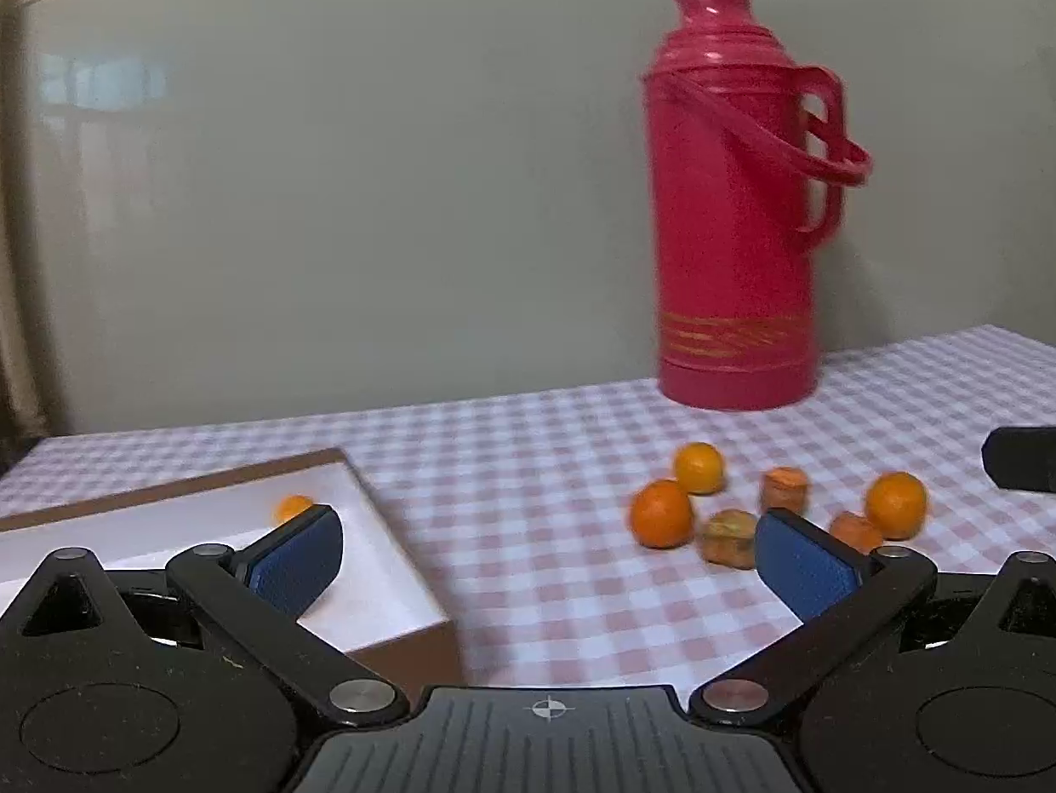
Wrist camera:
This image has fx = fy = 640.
Q: At what distance from the camera does the box appear, in centimeters? Reply in plain English.
A: The depth is 29.8 cm.
Q: At what distance from the camera does the orange at x=660, y=509 appear, in centimeters? Reply in plain English.
A: The depth is 33.5 cm.
Q: Please check if the orange at x=660, y=509's width goes beyond 4.9 cm. Return a boolean.
A: false
